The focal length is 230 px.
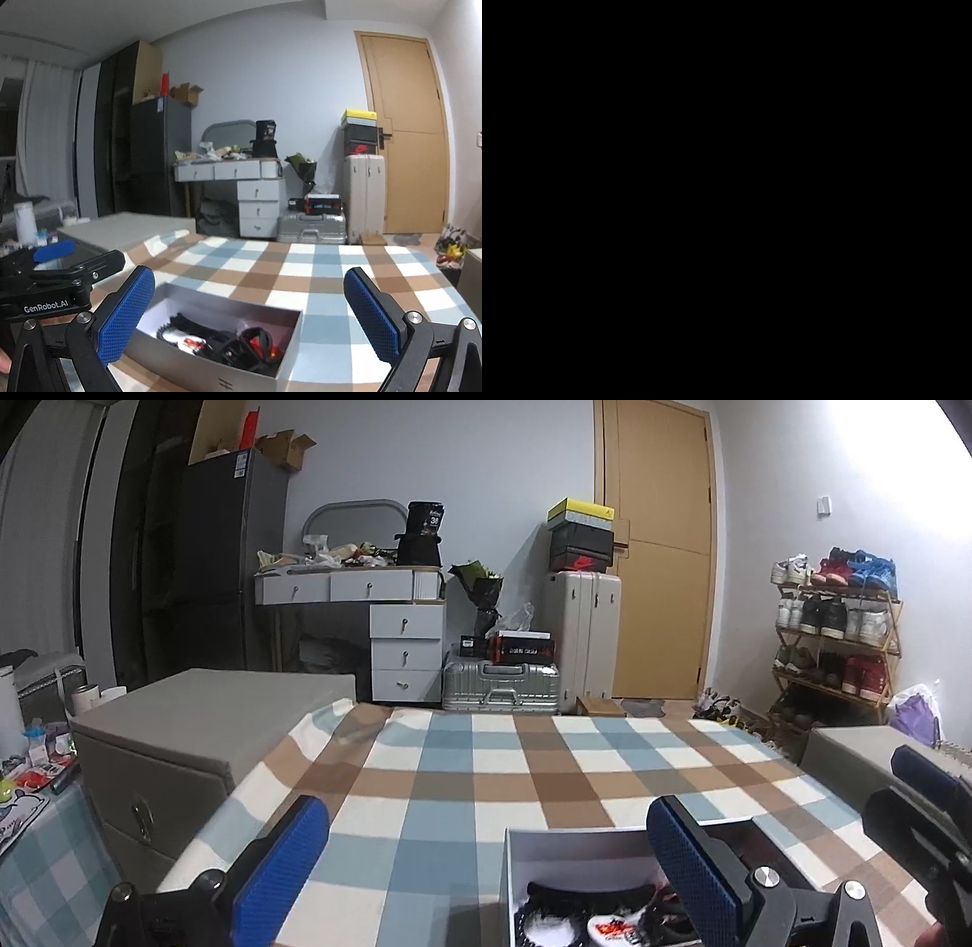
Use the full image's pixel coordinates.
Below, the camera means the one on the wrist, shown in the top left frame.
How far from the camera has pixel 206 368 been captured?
139 mm

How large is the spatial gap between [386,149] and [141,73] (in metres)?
2.745

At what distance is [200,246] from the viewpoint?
1.981 feet

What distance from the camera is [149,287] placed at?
9.8 centimetres

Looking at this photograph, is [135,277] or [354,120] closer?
[135,277]

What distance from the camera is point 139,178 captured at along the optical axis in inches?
84.32

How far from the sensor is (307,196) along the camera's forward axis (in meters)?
1.464

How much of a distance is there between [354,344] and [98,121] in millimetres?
3167

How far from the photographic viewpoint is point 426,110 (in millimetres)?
1580

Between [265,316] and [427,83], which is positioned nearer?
[265,316]

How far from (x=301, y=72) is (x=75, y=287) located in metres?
2.372

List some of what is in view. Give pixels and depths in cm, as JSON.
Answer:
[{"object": "open grey cardboard box", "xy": [222, 370], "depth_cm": 13.3}]

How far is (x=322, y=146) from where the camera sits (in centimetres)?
200.6

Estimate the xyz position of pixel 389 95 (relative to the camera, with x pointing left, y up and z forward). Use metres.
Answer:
(-1.440, 0.996, 1.711)

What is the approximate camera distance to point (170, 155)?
207.8 centimetres

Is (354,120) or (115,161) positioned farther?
(115,161)

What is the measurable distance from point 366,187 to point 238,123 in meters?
1.345

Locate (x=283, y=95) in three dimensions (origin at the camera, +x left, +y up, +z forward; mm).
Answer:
(-409, 986, 2062)
